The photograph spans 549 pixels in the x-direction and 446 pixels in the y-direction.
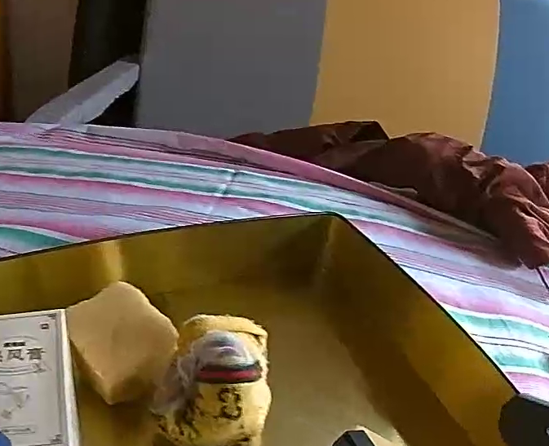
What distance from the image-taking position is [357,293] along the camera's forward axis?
1.201ft

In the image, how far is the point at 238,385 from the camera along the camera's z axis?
22.4 cm

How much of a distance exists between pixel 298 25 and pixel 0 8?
2.784ft

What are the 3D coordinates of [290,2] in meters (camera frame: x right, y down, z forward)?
(0.052, -0.463, 0.981)

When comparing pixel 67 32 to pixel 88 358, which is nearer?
pixel 88 358

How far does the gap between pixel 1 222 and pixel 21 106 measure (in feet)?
3.792

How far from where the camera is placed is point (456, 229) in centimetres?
52.5

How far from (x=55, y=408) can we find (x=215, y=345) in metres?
0.082

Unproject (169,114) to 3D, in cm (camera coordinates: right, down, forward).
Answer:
(-22.1, -24.0, 106.1)

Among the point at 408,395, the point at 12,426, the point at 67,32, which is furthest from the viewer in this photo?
the point at 67,32

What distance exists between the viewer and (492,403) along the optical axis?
25.8 centimetres

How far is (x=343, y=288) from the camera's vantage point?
14.93 inches

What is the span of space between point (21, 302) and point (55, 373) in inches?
4.24

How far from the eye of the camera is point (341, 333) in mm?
342

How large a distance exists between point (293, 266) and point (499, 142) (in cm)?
82.8

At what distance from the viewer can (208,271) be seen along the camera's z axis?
14.09 inches

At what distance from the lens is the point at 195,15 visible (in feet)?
3.283

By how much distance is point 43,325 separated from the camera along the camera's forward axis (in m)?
0.230

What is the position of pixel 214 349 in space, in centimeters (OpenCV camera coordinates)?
(-2.8, 6.0, 23.2)

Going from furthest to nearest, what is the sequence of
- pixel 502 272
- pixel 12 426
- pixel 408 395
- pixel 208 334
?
pixel 502 272 > pixel 408 395 > pixel 208 334 > pixel 12 426

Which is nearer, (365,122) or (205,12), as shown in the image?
(365,122)

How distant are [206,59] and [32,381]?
92.5 cm

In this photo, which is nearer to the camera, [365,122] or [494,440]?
[494,440]
